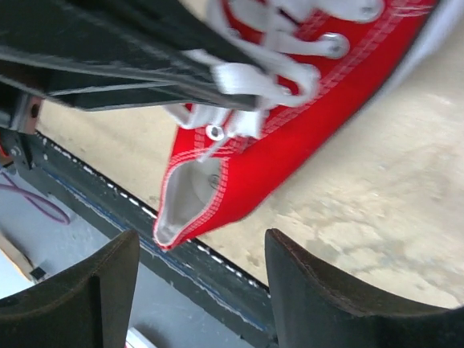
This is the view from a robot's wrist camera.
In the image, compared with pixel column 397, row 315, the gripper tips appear higher.
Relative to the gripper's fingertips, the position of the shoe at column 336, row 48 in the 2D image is higher.
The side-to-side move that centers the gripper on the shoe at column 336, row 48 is 51 mm right.
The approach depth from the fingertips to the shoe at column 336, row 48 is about 44 mm.
